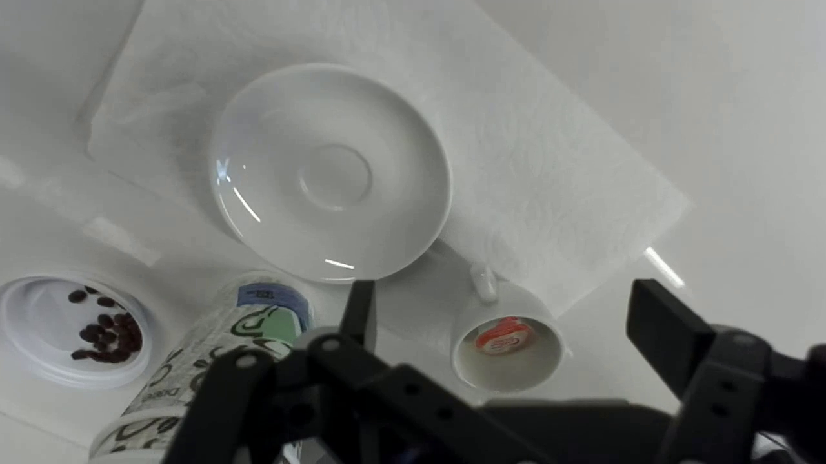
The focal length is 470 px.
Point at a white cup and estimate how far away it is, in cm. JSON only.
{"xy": [506, 371], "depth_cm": 27.5}
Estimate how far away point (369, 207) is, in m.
0.260
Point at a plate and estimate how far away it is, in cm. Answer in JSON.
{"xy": [328, 160], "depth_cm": 24.7}
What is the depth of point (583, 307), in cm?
29.9
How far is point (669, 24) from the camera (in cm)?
21.6
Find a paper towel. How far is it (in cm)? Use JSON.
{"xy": [566, 203], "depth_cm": 26.2}
